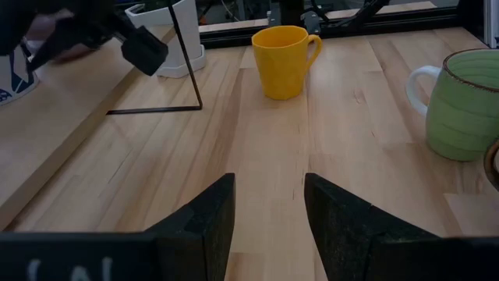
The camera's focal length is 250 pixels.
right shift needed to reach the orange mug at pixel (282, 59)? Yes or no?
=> Yes.
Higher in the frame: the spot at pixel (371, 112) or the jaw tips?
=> The spot at pixel (371, 112).
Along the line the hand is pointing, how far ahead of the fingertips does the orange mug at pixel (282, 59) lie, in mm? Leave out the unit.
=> 301
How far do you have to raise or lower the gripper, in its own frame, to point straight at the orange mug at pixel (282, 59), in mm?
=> up by 44
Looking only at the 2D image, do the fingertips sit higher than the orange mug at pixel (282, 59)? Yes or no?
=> No.
